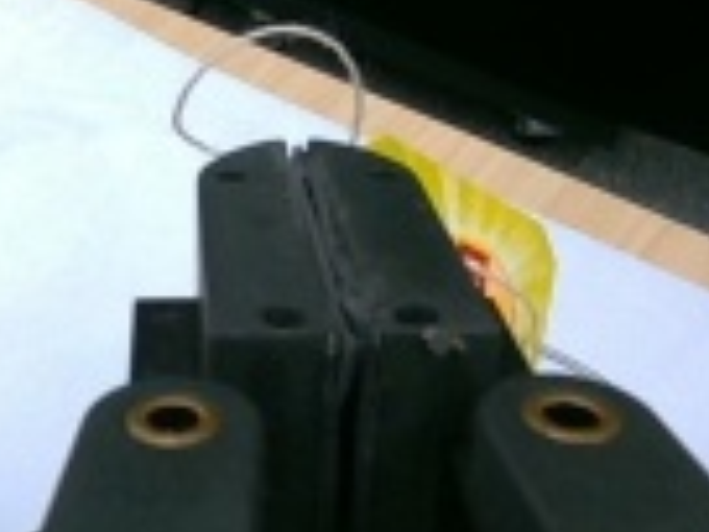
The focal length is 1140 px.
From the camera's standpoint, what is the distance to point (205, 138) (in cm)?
37.7

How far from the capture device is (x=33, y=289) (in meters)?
0.32

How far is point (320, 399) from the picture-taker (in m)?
0.08

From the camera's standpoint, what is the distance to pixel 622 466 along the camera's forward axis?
0.07 m

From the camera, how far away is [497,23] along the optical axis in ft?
3.69

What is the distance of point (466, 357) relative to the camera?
8.2 centimetres

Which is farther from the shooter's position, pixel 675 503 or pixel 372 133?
pixel 372 133

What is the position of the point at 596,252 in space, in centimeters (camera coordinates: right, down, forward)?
(7.1, -0.5, 35.1)

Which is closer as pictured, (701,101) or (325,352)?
(325,352)

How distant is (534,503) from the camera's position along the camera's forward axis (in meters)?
0.07

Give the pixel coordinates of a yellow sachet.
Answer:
[477,237]

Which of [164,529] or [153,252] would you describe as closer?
[164,529]

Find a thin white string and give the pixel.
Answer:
(278, 49)

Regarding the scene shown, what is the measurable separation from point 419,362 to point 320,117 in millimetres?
317

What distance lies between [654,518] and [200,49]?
0.38 meters

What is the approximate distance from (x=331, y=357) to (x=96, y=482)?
2.1cm

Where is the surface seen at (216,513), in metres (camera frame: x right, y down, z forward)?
(-0.008, 0.014, 0.064)

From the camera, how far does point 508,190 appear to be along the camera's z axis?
377mm

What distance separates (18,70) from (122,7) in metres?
0.07
